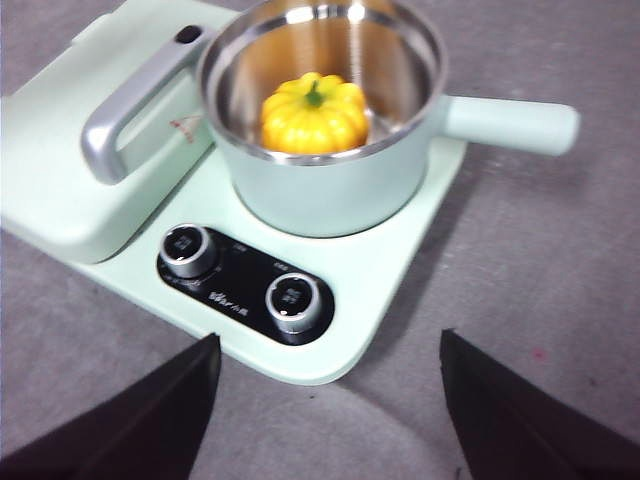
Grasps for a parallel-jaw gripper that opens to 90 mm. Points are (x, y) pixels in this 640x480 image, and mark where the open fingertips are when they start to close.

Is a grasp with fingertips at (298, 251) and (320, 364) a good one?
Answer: No

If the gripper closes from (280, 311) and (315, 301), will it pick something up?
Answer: No

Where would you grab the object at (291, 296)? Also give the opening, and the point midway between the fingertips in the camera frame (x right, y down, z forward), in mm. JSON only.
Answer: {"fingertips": [[255, 321], [339, 291]], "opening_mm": 57, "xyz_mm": [-19, 44, 290]}

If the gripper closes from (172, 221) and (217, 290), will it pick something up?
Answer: Yes

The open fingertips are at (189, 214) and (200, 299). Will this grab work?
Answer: Yes

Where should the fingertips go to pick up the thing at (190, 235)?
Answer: [[181, 216], [204, 297]]

